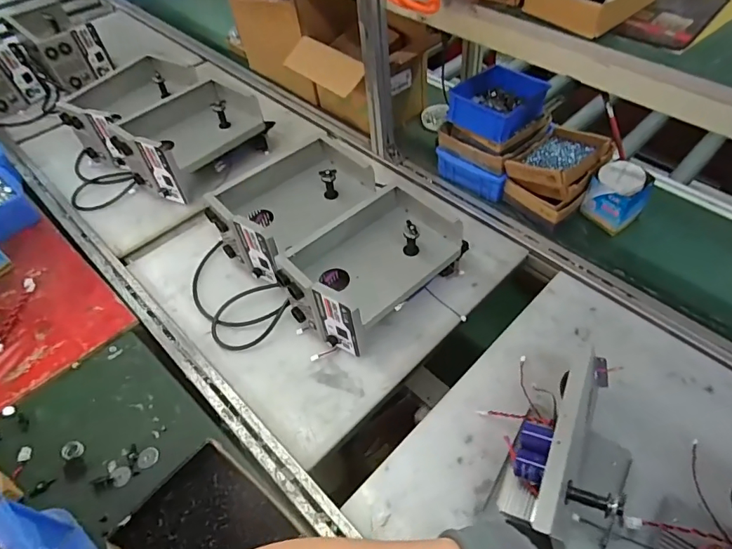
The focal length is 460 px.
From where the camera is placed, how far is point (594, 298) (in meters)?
0.84

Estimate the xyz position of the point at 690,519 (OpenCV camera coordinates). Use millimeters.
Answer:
(435, 329, 589)

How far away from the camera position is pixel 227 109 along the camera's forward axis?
3.587 ft

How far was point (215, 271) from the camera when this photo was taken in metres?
0.95

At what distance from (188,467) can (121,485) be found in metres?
0.12

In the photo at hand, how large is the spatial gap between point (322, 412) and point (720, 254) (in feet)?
2.79

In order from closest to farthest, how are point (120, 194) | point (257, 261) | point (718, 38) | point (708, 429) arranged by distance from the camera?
1. point (718, 38)
2. point (708, 429)
3. point (257, 261)
4. point (120, 194)

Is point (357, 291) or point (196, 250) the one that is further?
point (196, 250)

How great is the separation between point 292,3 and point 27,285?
32.86 inches

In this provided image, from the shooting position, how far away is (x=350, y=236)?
84.0 cm

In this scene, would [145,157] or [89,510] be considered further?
[145,157]

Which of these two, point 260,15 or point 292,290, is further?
point 260,15

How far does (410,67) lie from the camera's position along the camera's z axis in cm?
111.1

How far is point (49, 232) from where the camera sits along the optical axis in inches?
41.42

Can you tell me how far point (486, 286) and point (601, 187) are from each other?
29.5 cm

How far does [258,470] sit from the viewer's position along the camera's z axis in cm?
69.3

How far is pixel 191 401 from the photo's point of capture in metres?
0.78

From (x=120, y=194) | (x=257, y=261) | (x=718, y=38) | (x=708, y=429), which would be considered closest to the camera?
(x=718, y=38)

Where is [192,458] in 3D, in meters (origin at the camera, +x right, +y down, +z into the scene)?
(-0.240, 0.257, 0.665)

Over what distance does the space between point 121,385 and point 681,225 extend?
114.1 centimetres

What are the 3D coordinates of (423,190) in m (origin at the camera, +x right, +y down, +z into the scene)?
(0.134, -0.192, 1.048)

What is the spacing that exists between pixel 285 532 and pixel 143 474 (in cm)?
25.8

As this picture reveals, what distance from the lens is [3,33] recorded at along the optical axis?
1.52 meters
